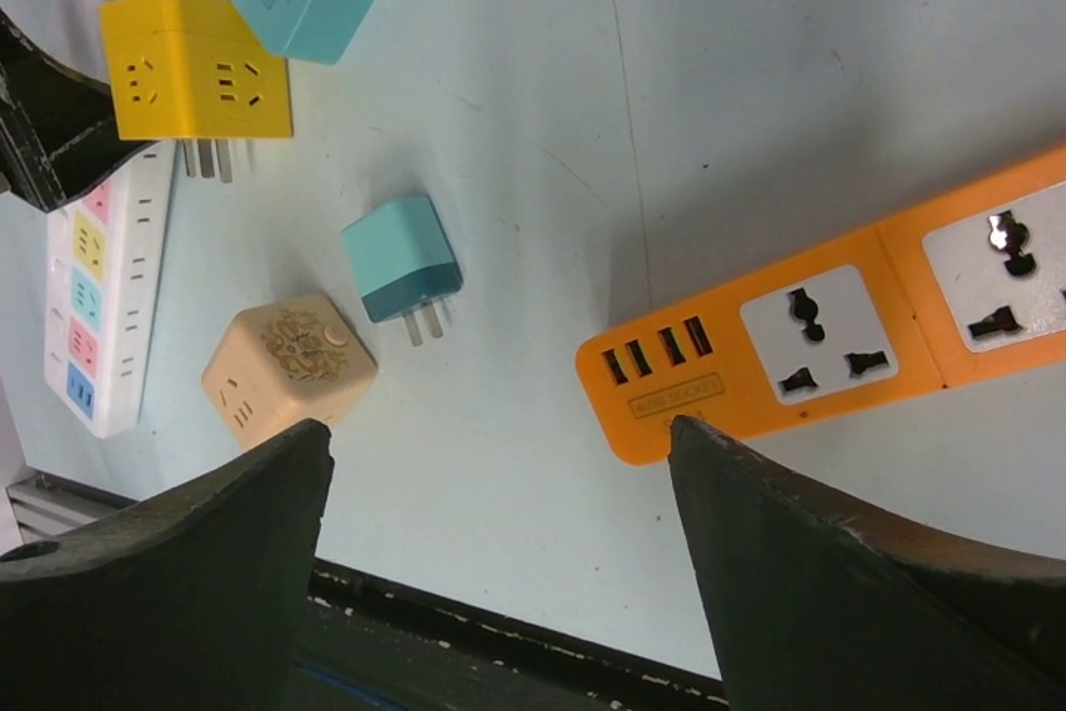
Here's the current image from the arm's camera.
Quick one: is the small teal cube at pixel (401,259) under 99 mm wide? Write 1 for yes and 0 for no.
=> 1
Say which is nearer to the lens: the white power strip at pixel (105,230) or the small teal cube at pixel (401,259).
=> The small teal cube.
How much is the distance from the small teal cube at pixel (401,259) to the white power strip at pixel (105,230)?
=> Around 238 mm.
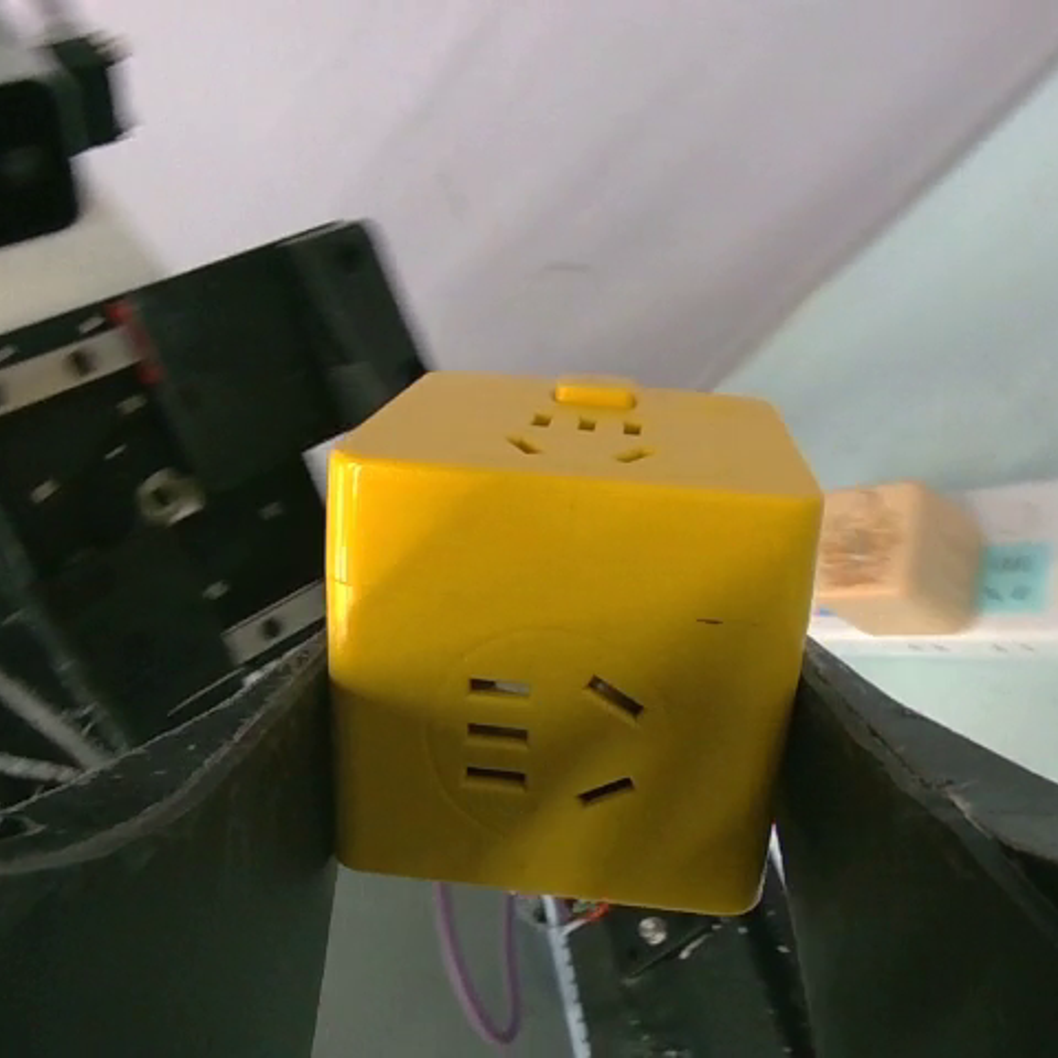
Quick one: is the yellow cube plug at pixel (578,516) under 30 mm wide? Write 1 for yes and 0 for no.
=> 0
